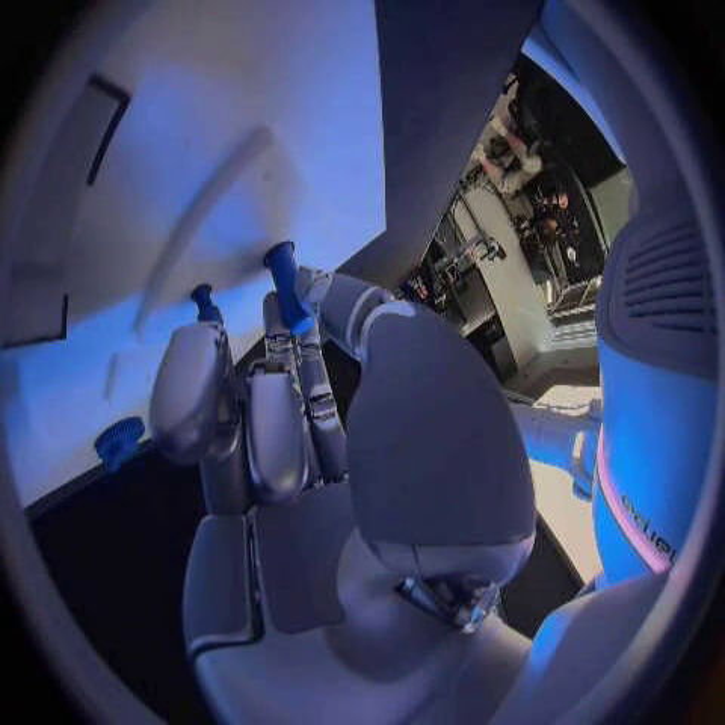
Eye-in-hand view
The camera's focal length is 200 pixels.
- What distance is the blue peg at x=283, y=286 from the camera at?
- Approximately 4.3 inches.
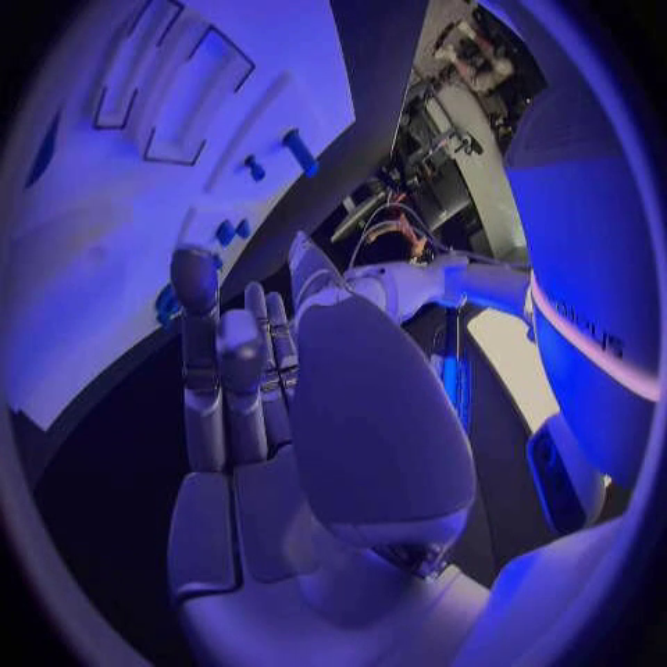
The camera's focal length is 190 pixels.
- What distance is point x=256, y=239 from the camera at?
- Approximately 13.8 inches.
